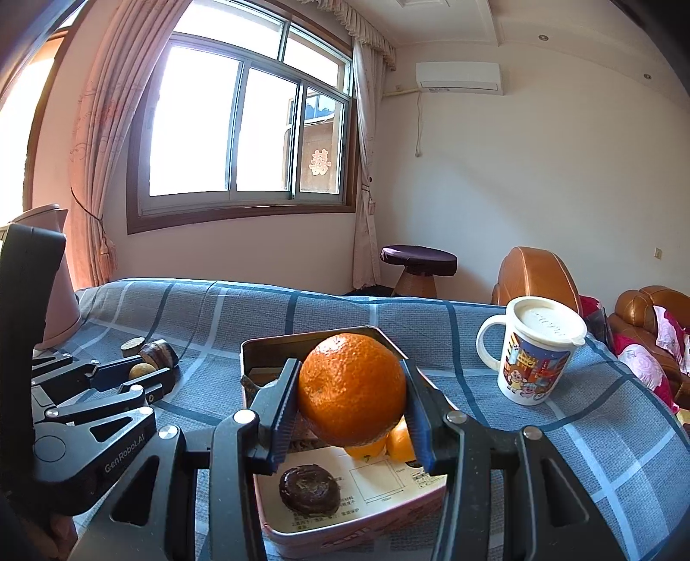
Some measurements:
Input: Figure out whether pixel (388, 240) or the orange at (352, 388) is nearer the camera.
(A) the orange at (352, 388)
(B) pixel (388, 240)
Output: A
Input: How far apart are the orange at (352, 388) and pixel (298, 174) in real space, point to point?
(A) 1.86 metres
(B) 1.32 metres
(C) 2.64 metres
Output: A
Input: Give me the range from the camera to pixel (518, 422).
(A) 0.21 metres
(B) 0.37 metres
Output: A
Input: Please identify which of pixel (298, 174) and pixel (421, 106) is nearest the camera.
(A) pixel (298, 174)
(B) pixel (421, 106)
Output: A
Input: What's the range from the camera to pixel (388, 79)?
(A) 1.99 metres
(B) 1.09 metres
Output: A
